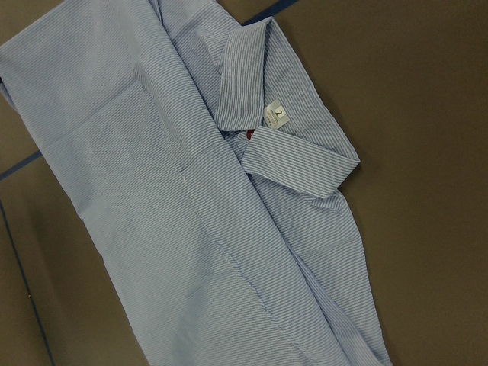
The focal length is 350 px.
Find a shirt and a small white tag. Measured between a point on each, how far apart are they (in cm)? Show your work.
Shirt: at (144, 213), depth ≈ 43.7 cm
Small white tag: at (277, 114), depth ≈ 34.4 cm
Gap in the image plane ≈ 18.8 cm
Depth gap = 43.7 − 34.4 = 9.3 cm
Total distance = √(gap in the image plane² + depth gap²) = √(18.8² + 9.3²) = 21.0 cm
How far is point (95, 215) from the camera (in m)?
0.492
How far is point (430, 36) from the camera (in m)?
0.282
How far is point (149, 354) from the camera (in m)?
0.473
